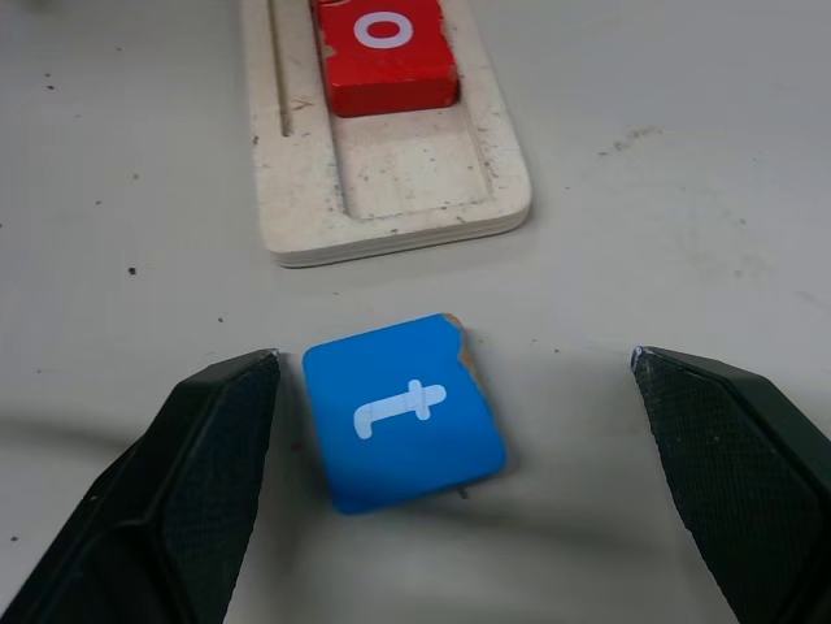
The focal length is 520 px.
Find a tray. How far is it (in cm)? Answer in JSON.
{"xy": [391, 215], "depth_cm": 11.3}
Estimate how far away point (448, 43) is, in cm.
13.2
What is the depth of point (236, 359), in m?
0.09
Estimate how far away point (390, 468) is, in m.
0.09
